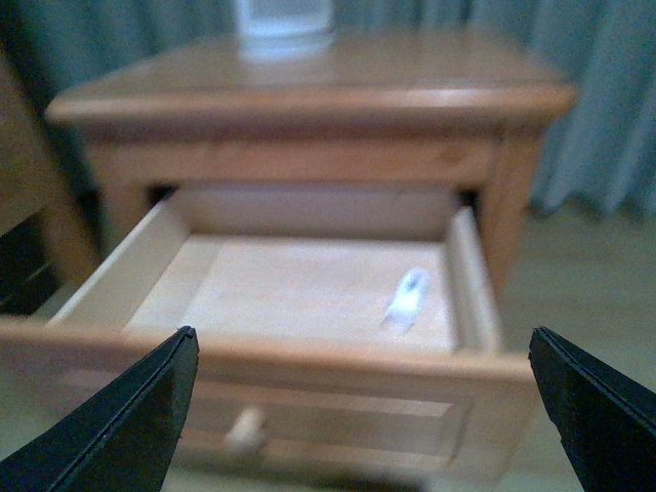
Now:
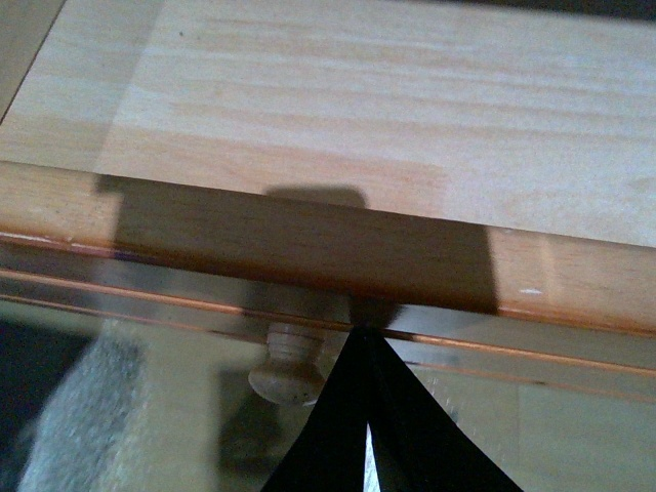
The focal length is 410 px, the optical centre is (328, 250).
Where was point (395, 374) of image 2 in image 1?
on the gripper
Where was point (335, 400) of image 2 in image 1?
on the gripper
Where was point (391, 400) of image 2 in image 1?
on the gripper
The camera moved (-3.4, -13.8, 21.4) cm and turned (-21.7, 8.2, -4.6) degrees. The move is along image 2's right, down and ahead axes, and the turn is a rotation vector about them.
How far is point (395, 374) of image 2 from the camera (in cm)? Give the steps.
Match in image 1: it moves with the camera, so can't triangulate
Depth by eye ≈ 7.9 cm
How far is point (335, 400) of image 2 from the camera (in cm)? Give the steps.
Match in image 1: it moves with the camera, so can't triangulate
Depth by eye ≈ 7.3 cm
